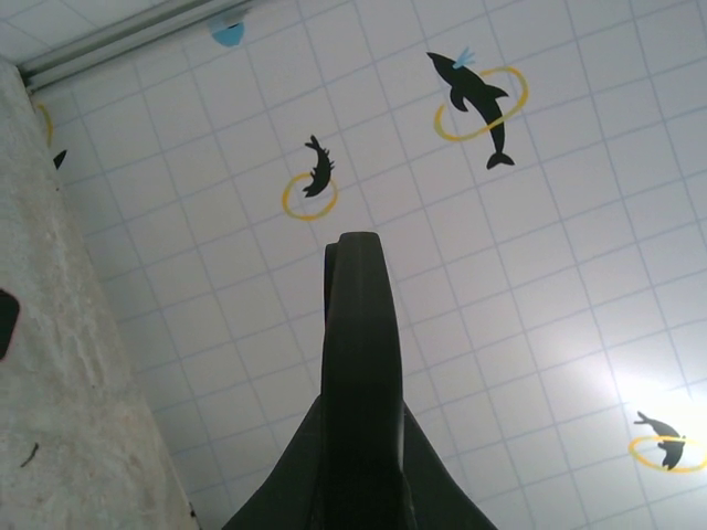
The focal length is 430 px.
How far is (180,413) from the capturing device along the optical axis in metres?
0.648

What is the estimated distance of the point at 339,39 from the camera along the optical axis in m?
0.594

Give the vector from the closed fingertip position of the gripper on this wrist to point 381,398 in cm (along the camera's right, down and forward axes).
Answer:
(0.3, -1.5, -3.5)

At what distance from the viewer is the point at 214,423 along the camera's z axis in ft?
2.122

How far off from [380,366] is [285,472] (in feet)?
0.070

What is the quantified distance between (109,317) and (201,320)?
122 mm

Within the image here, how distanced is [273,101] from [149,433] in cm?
47.5

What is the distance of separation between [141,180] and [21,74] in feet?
0.670

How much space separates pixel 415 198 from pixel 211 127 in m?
0.306

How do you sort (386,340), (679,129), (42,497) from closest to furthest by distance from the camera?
1. (386,340)
2. (42,497)
3. (679,129)

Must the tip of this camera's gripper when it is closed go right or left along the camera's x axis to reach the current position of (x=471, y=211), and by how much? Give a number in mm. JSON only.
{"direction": "right", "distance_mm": 165}

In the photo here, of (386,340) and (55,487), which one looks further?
(55,487)

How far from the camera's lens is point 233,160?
24.18 inches

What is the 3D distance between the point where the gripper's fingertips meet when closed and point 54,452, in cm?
44.9

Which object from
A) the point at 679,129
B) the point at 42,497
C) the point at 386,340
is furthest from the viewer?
the point at 679,129

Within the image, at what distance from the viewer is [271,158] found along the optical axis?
612 mm

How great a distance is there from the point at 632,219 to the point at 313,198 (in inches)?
17.61

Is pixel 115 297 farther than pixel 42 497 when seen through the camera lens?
Yes

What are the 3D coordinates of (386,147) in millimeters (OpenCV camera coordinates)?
(47, -167, 604)

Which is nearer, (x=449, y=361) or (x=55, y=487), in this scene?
(x=55, y=487)

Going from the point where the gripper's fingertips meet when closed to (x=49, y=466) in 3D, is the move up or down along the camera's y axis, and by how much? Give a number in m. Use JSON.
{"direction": "down", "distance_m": 0.153}

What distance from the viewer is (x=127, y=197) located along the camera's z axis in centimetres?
62.5

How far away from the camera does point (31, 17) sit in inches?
20.35

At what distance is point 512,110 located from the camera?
0.592 meters

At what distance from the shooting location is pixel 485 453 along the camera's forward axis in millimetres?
635

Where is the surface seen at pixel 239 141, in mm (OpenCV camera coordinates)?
(-160, -177, 612)

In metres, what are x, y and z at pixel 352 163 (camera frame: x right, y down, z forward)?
(0.001, -0.145, 0.608)
